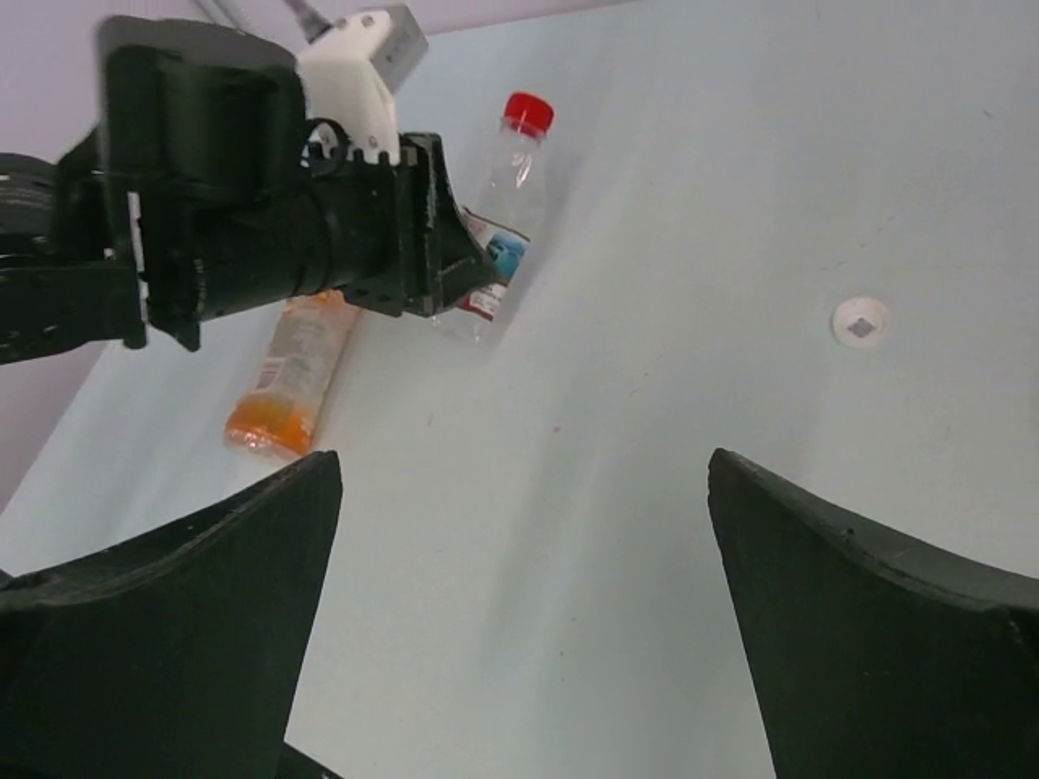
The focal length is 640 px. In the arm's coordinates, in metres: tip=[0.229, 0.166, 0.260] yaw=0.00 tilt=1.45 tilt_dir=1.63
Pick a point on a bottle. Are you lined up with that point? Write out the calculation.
Bottle: at (507, 215)
Where the gripper would land if it went straight down: (709, 641)
Error right in the picture: about -0.095 m
Error up in the picture: about 0.301 m
Picture right, in the arm's axes = (cos(yaw), sin(yaw)) = (cos(0.00), sin(0.00)) = (1.000, 0.000)
Picture up, in the arm's axes = (-sin(yaw), cos(yaw)) = (0.000, 1.000)
Move = error right * picture right + error up * picture up = -0.095 * (1.000, 0.000) + 0.301 * (0.000, 1.000) = (-0.095, 0.301) m
Goal = tip + move = (0.229, 0.166) + (-0.095, 0.301) = (0.134, 0.467) m
Length of the move = sqrt((-0.095)^2 + 0.301^2) = 0.316 m
Lined up (within 0.02 m)? 0.316 >= 0.02, so no
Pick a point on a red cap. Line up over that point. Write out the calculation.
Red cap: at (528, 112)
Where the gripper would land if it went straight down: (709, 641)
Error right in the picture: about -0.052 m
Error up in the picture: about 0.326 m
Picture right, in the arm's axes = (cos(yaw), sin(yaw)) = (cos(0.00), sin(0.00)) = (1.000, 0.000)
Picture up, in the arm's axes = (-sin(yaw), cos(yaw)) = (0.000, 1.000)
Move = error right * picture right + error up * picture up = -0.052 * (1.000, 0.000) + 0.326 * (0.000, 1.000) = (-0.052, 0.326) m
Goal = tip + move = (0.229, 0.166) + (-0.052, 0.326) = (0.177, 0.492) m
Length of the move = sqrt((-0.052)^2 + 0.326^2) = 0.330 m
Lined up to begin with (within 0.02 m)? 0.330 >= 0.02, so no
